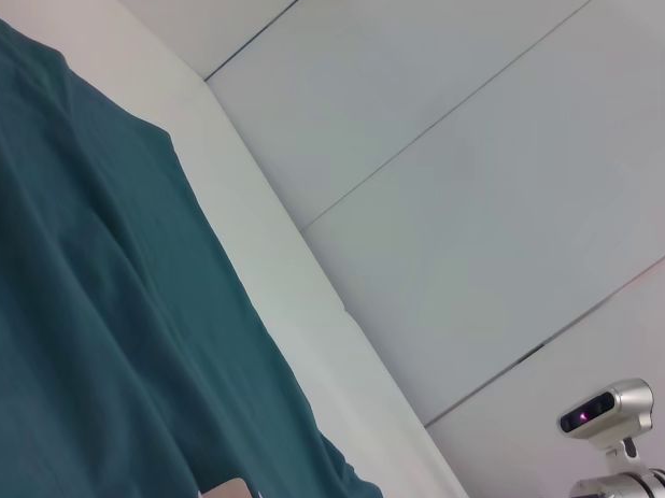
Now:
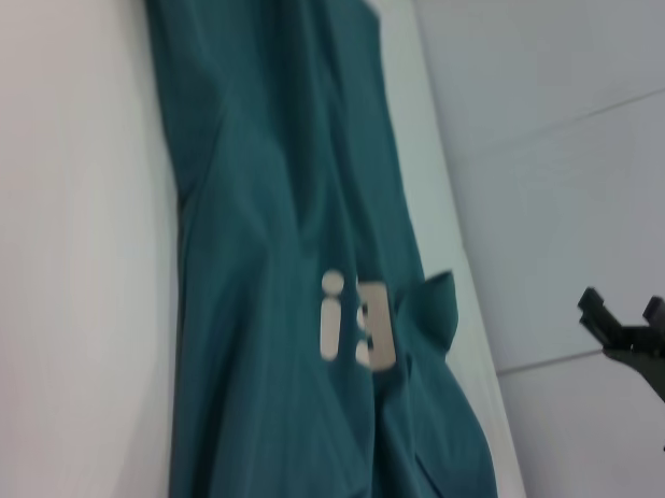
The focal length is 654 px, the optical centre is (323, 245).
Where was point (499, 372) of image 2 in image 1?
[428, 423]
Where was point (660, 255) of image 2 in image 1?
[528, 250]
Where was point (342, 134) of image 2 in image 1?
[137, 305]
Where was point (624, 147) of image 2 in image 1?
[456, 158]
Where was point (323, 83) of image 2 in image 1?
[97, 249]
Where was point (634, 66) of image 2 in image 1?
[435, 79]
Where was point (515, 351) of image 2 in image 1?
[434, 395]
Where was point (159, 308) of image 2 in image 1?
out of view
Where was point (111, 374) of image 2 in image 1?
out of view
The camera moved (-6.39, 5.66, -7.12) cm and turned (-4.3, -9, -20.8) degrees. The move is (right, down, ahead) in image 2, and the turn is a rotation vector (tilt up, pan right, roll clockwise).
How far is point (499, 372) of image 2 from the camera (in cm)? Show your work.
Match in image 1: (428, 423)
Lens distortion: small
Without the rotation = (428, 423) rotated by (4.3, 9, 20.8) degrees = (468, 421)
Shift in y = 421 - 372 = 49 px
Pixels from centre = 421 - 245 = 176 px
Depth = (focal length · move down - pixels from centre · move ahead) / shift = (654 · 5.66 - 176 · (-7.12)) / 49 = (3701.64 - (-1253.12)) / 49 = 4954.76 / 49 = 101.1 cm
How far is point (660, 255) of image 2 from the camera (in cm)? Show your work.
Match in image 1: (528, 250)
Lens distortion: small
Without the rotation = (528, 250) rotated by (4.3, 9, 20.8) degrees = (637, 297)
Shift in y = 297 - 255 = 42 px
Pixels from centre = 297 - 245 = 52 px
Depth = (focal length · move down - pixels from centre · move ahead) / shift = (654 · 5.66 - 52 · (-7.12)) / 42 = (3701.64 - (-370.24)) / 42 = 4071.88 / 42 = 96.9 cm
